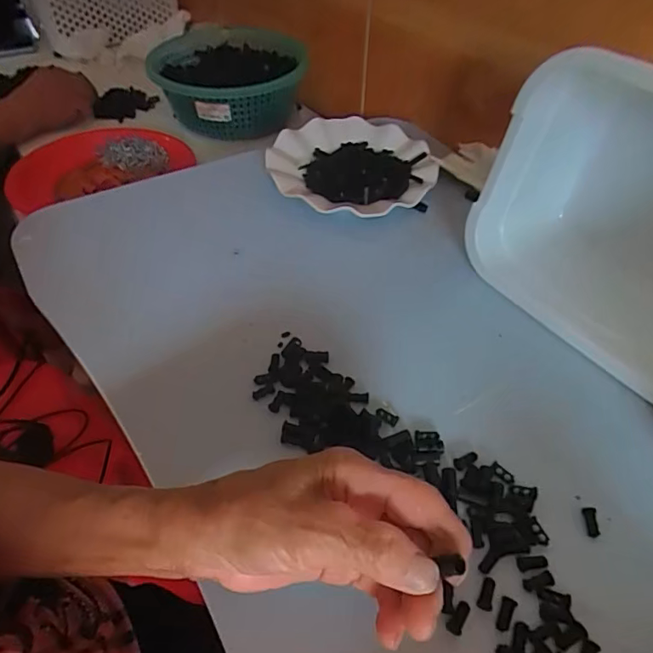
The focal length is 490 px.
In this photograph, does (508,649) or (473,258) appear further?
(473,258)

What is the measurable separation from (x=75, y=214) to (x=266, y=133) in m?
0.316

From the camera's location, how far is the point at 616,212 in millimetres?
435

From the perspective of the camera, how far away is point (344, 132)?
581 millimetres

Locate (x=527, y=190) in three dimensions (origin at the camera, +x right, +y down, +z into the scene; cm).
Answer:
(17.5, -11.8, 42.8)

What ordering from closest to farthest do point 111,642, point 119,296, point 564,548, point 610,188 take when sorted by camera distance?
point 564,548
point 111,642
point 610,188
point 119,296

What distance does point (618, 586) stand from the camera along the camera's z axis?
0.901 ft

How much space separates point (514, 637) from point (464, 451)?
107mm

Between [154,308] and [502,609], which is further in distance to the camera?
[154,308]

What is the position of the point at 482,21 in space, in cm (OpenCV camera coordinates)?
(19.4, -37.9, 61.2)

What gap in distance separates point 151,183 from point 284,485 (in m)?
0.423

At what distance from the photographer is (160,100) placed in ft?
2.794

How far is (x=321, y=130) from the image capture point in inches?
22.90

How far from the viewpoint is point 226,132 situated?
2.494 feet

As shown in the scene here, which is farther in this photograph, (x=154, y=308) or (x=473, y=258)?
(x=154, y=308)

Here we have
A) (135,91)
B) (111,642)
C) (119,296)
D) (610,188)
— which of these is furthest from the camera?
(135,91)

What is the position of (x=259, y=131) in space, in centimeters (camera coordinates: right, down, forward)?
(-10.2, -29.8, 75.3)

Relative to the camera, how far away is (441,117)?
982 mm

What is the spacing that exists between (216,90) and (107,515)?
2.000 feet

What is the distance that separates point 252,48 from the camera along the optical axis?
87.3 cm

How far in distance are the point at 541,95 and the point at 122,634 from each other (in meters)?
0.496

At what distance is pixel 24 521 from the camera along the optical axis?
0.842ft

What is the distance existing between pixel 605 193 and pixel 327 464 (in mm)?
363
